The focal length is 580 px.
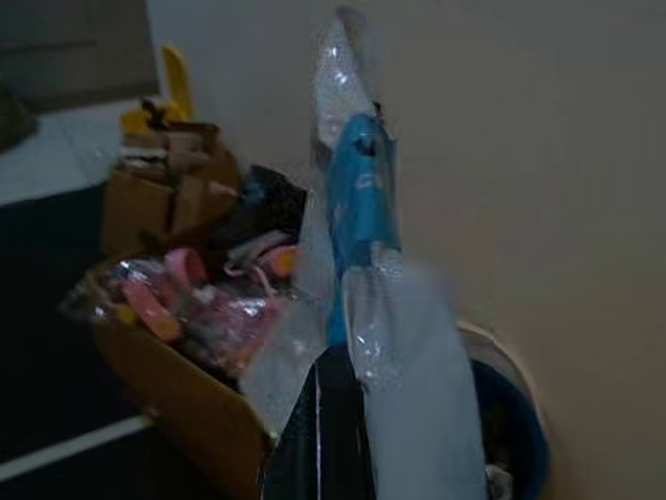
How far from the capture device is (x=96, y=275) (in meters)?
0.98

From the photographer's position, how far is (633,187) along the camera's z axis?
561 millimetres

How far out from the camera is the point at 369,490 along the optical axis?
0.07m

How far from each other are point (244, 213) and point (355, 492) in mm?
1012

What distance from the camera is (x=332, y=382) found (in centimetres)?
8.1

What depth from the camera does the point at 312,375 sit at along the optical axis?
0.269ft

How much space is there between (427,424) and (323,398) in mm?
15

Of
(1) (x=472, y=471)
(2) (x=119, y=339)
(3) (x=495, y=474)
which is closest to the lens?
(1) (x=472, y=471)

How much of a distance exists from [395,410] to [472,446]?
0.033 ft

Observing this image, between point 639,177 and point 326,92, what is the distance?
1.610ft

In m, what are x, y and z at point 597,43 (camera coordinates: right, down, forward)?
(0.241, -0.187, 0.548)

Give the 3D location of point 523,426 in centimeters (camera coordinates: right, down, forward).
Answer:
(24.2, 22.4, 74.8)

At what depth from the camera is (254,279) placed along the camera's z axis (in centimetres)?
93.3

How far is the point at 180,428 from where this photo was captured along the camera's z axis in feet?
3.18

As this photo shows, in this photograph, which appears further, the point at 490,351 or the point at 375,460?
the point at 490,351

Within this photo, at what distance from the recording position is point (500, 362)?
2.678ft

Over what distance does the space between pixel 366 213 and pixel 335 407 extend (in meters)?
0.05

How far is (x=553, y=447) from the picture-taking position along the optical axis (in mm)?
771

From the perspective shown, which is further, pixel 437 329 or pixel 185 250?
pixel 185 250

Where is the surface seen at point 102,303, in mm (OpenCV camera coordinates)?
(-372, 86, 929)

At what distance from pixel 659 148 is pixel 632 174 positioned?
0.04 metres

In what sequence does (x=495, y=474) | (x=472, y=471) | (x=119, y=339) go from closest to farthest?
(x=472, y=471)
(x=495, y=474)
(x=119, y=339)

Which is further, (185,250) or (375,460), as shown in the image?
(185,250)
